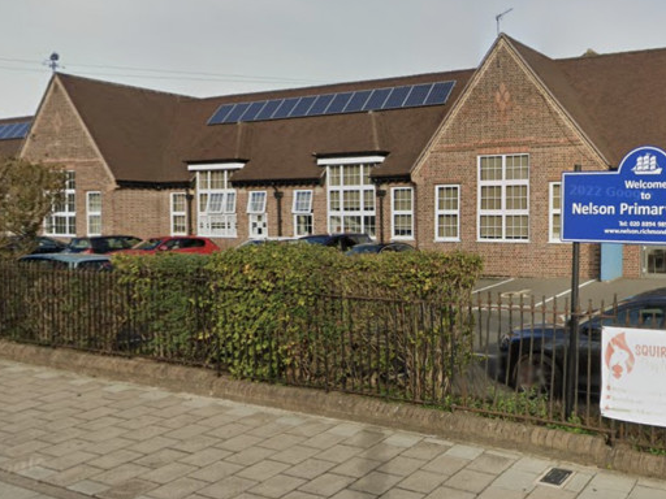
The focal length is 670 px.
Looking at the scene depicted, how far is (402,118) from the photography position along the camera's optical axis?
2919 cm

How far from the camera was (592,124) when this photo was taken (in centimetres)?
2334

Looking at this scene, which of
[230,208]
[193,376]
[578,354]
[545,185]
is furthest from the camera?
[230,208]

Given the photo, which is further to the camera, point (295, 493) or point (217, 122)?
point (217, 122)

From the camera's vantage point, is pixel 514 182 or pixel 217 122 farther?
pixel 217 122

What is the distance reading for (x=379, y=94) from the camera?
3134cm

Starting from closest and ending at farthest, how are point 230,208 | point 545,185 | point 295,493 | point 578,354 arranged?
point 295,493 → point 578,354 → point 545,185 → point 230,208

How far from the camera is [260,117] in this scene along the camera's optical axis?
34.8 metres

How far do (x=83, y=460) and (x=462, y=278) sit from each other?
4.35 meters

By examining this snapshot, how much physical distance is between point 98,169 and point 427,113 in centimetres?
1646

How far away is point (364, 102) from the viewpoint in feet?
103

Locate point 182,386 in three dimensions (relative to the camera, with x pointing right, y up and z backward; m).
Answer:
(-1.98, -1.86, -9.71)

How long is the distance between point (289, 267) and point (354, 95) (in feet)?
82.1

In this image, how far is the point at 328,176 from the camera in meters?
29.5

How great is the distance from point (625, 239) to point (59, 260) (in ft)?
44.3

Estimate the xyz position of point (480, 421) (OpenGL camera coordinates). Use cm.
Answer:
(158, -183, -702)

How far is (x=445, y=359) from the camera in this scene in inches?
300

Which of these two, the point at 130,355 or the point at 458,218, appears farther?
the point at 458,218

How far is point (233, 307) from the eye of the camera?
29.7ft

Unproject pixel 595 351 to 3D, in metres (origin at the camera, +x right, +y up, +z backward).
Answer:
(3.35, -1.32, -8.21)

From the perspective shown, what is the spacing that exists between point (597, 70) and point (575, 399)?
22.5 meters

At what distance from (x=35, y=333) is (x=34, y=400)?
2907mm

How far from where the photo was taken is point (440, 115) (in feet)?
92.9
